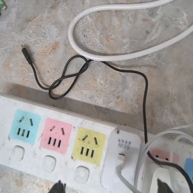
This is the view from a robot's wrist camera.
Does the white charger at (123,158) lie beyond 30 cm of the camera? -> no
